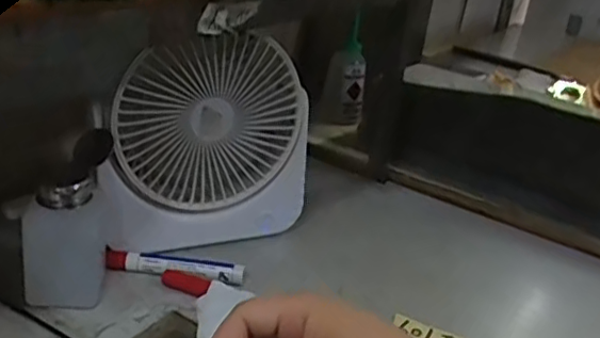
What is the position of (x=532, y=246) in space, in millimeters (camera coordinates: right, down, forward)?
(238, 80, 671)

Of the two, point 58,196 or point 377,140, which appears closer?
point 58,196

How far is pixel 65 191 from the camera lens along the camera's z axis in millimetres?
471

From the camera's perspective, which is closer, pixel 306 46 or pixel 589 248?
pixel 589 248

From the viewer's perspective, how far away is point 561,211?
0.740m

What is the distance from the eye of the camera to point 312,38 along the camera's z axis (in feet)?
3.216

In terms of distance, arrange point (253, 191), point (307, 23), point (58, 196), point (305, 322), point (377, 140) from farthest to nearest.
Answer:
point (307, 23)
point (377, 140)
point (253, 191)
point (58, 196)
point (305, 322)

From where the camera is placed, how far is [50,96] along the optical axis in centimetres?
62.5

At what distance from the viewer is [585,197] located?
28.35 inches

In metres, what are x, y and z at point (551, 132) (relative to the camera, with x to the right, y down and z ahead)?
(0.264, -0.038, 0.688)

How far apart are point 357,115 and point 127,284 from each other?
48.2 cm

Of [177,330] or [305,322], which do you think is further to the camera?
[177,330]

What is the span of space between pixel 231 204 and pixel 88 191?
5.60 inches

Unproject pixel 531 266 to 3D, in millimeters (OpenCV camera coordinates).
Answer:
(234, 98, 661)

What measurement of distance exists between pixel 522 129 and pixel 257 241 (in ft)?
1.084

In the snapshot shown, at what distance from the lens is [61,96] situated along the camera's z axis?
2.051ft

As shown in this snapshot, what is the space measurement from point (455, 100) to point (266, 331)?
0.543 m

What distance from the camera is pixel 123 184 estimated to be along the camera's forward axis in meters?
0.543

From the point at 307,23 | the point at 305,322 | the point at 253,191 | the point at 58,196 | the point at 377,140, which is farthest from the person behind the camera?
the point at 307,23

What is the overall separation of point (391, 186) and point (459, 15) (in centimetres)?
90.5

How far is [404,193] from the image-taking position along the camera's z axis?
0.746 m

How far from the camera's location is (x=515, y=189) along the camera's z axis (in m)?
0.805

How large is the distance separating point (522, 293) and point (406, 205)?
5.94 inches
